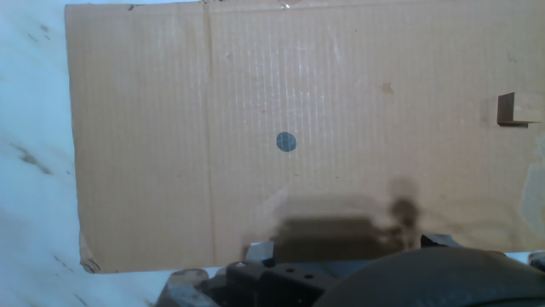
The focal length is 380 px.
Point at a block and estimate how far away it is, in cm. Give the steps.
Location: (521, 106)
Opposite edges: (521, 93), (521, 123)
Apparent size = 123 - 93 = 30 px
Physical size ≈ 3.0 cm
Distance = focal length · physical size / apparent size = 380 · 3.0 / 30 = 38.0 cm
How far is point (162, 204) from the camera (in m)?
0.420
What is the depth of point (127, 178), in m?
0.420
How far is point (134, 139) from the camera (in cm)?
41.9
